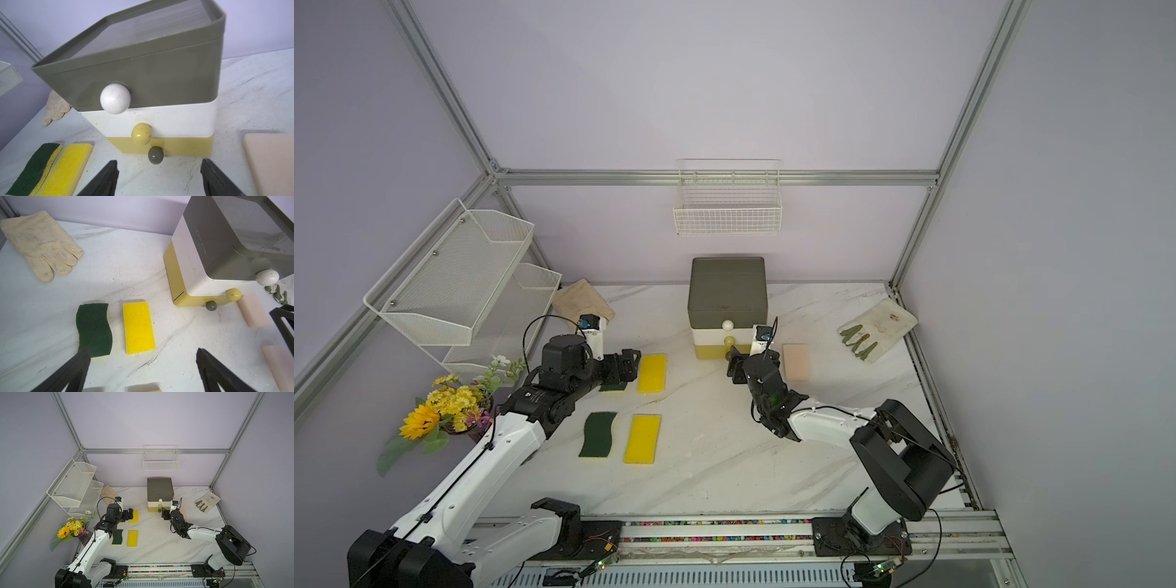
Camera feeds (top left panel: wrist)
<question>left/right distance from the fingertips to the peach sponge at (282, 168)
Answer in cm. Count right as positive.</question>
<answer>+18.6</answer>
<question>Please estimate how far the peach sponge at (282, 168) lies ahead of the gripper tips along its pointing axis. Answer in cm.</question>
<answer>5.3</answer>
